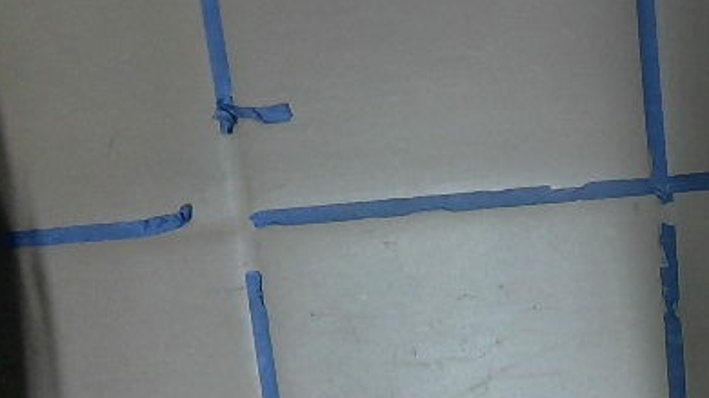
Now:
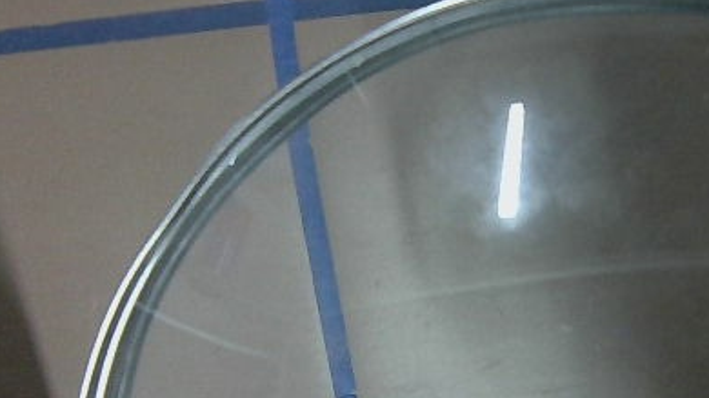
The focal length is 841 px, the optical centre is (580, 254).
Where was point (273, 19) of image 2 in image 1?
out of view
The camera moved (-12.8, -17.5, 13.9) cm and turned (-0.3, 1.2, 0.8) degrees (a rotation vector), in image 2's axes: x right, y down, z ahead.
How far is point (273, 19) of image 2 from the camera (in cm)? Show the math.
Match in image 1: out of view, so can't triangulate
Depth ≈ 33.4 cm
